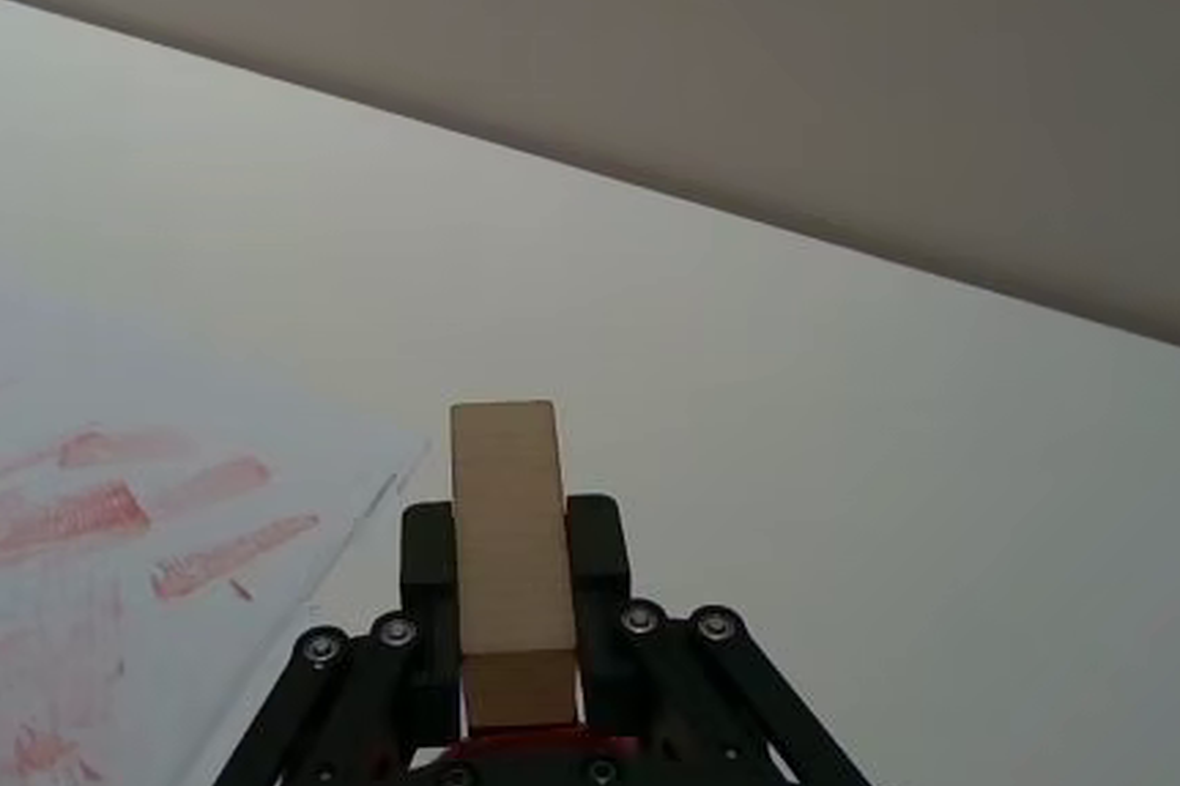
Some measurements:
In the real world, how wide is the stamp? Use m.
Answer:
approximately 0.017 meters
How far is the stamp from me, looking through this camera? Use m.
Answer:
approximately 0.157 meters
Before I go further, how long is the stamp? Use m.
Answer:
approximately 0.048 meters
